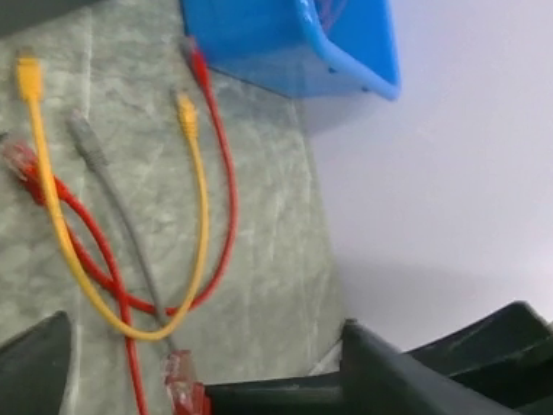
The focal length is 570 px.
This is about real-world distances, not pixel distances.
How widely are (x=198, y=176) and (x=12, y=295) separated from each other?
8.71 inches

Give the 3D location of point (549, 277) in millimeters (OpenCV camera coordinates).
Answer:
(326, 86, 703)

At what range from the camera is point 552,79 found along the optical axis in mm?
682

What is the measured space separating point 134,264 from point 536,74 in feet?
1.725

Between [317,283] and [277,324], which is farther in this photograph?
[317,283]

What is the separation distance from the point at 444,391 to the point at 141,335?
0.299 m

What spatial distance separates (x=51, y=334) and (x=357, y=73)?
459 mm

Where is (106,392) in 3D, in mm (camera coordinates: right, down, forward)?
(-109, 119, 348)

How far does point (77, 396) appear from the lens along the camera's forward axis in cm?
32.5

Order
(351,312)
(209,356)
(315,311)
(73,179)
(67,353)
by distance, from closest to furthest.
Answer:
(67,353)
(73,179)
(209,356)
(315,311)
(351,312)

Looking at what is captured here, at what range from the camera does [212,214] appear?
50.8cm

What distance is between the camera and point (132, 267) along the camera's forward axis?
1.298 ft

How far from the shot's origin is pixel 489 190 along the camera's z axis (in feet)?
2.359

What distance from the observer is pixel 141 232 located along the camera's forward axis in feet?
1.353

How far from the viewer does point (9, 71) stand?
12.83 inches

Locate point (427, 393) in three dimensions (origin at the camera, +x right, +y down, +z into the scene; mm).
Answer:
(25, 31, 95)

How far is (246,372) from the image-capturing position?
51.4cm

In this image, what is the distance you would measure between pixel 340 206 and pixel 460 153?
167mm

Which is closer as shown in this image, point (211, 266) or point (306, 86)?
point (211, 266)

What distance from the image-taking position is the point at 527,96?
2.276ft

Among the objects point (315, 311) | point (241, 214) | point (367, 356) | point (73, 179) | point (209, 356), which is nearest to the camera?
point (367, 356)

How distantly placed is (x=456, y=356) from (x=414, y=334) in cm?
61.3

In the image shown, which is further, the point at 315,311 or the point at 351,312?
the point at 351,312
